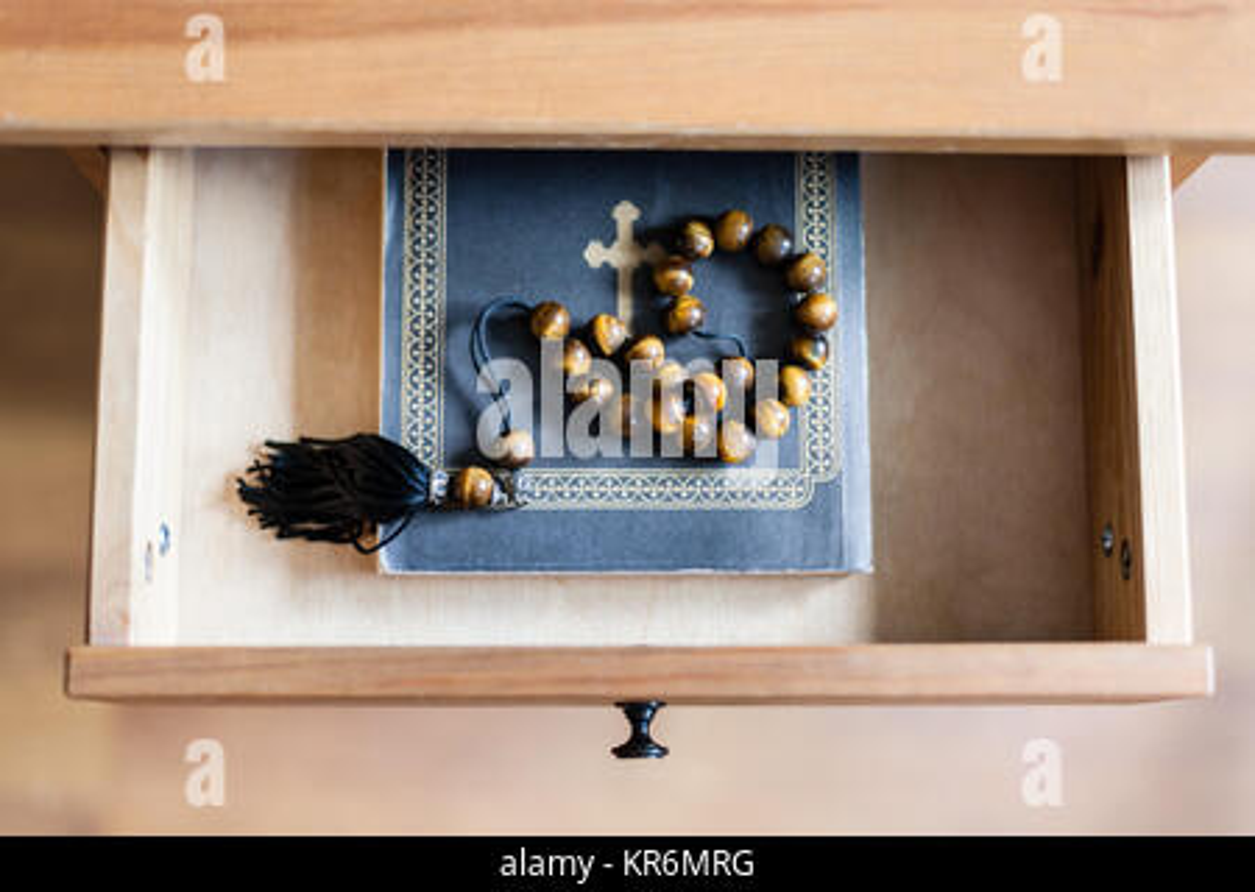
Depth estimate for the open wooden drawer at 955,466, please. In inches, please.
28.8 in
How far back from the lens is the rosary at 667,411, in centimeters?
69.4 cm
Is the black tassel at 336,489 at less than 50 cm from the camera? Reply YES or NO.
NO
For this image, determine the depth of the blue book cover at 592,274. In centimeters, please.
70.8 cm
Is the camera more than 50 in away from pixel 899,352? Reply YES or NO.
NO
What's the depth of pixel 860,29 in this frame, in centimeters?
63.4 cm
